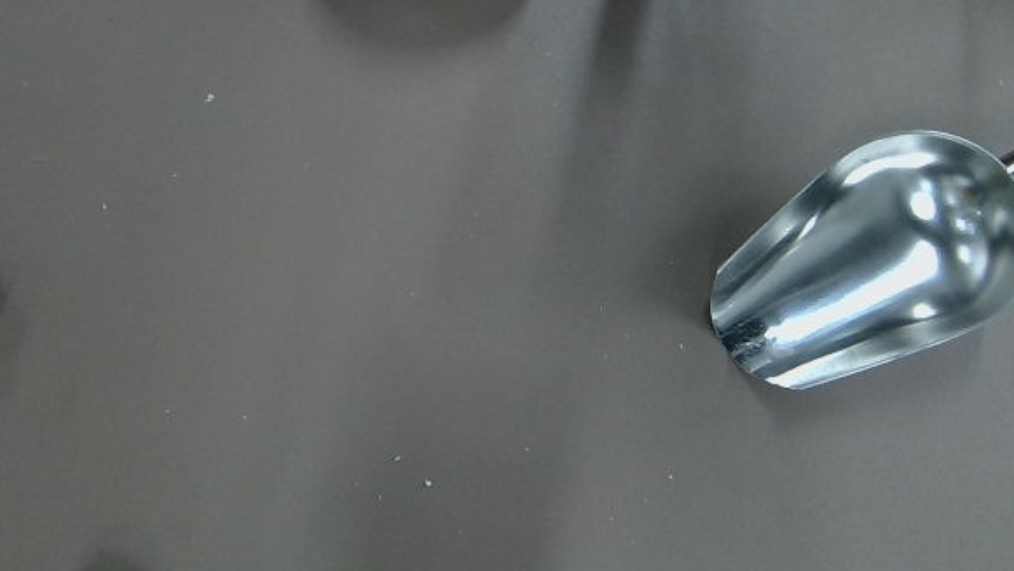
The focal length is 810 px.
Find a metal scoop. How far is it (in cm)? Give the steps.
Position in the image: (904, 247)
Endpoints: (849, 154), (919, 347)
Apparent size = sqrt((919 - 849)^2 + (347 - 154)^2) = 205 px
Actual size ≈ 9.6 cm
Distance = focal length * actual size / apparent size = 810 * 9.6 / 205 = 37.9 cm
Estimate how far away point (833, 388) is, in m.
0.397
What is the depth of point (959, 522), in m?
0.376
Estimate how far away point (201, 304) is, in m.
0.432
